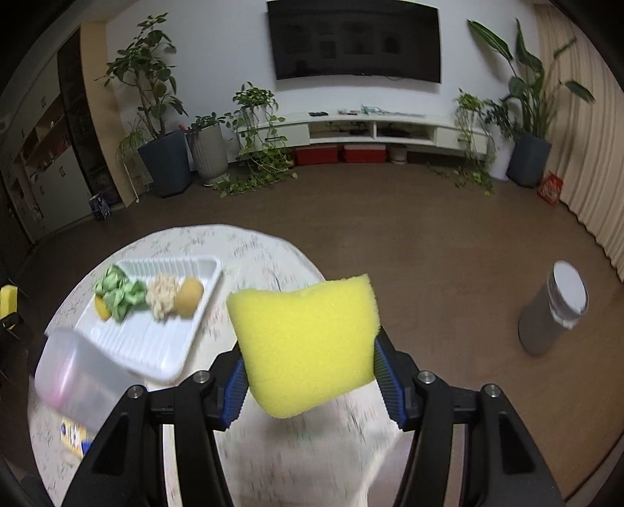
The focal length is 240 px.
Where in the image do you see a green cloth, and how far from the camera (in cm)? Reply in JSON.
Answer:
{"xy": [118, 295], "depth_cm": 27.9}

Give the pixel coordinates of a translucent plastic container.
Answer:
[78, 380]

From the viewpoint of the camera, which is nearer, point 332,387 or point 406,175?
point 332,387

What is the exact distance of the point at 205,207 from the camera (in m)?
1.497

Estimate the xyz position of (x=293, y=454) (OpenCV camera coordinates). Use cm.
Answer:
(-1.8, 16.9, 17.3)

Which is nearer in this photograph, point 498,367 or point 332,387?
point 332,387

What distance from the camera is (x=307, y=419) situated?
19.7 centimetres

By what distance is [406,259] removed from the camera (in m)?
0.980

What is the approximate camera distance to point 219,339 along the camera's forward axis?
270mm

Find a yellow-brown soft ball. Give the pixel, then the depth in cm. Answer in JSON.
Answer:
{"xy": [188, 298], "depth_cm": 28.2}

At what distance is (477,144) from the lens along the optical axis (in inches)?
53.51

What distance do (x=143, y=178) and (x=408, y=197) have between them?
2.422 meters

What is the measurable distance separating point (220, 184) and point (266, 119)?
2.005 feet

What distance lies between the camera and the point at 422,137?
153.3cm

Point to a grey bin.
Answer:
(554, 316)

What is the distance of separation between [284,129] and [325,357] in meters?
1.697

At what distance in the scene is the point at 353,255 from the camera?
1.028 meters

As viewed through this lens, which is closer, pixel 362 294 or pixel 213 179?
pixel 362 294

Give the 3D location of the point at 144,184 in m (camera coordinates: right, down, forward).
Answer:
(-1.747, -0.900, 1.910)

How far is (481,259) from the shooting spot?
0.937 m

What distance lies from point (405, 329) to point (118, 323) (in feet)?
2.618
